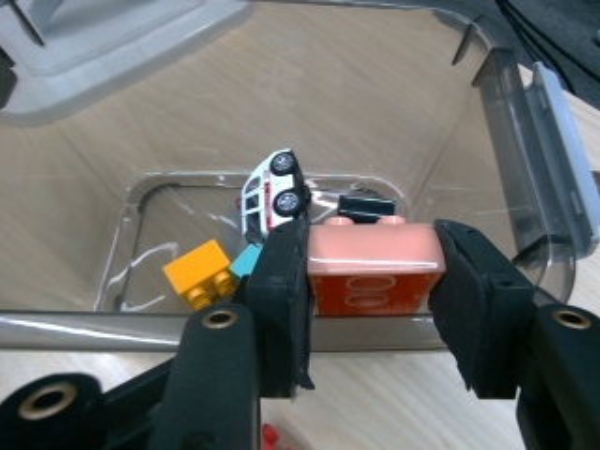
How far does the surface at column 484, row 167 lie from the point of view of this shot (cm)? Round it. 18
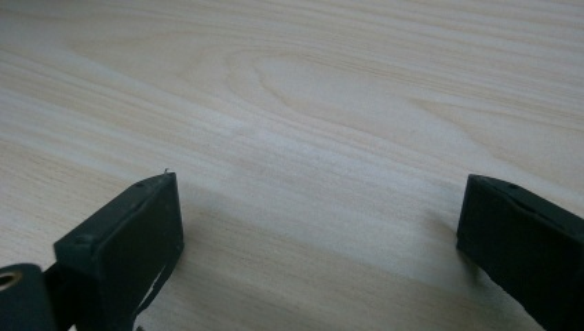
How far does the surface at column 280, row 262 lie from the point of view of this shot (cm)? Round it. 9
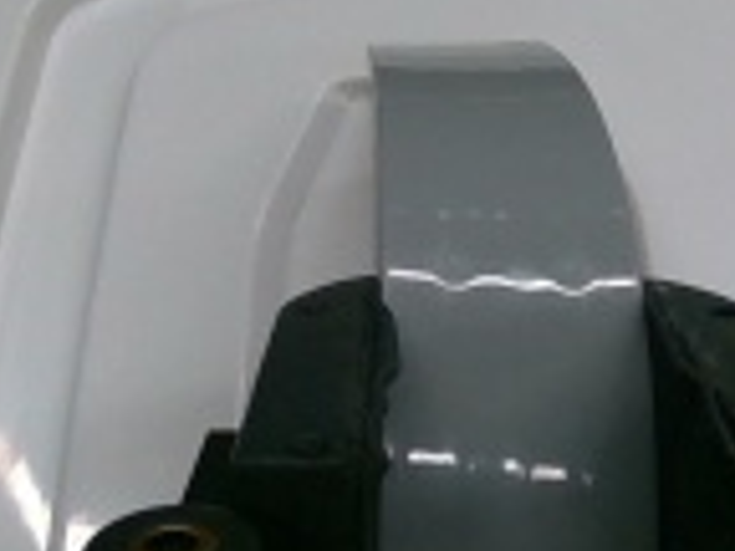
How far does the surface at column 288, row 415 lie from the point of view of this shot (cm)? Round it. 8
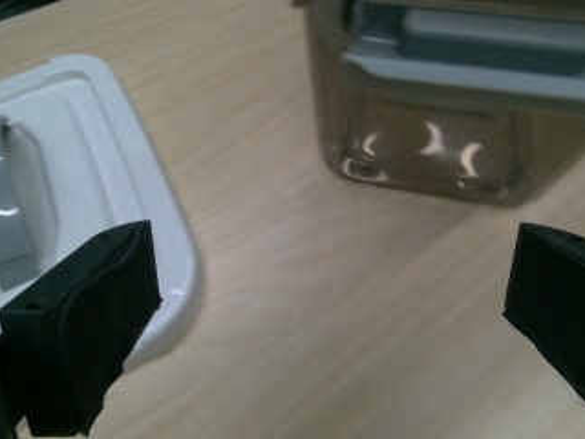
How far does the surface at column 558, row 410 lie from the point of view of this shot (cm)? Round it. 16
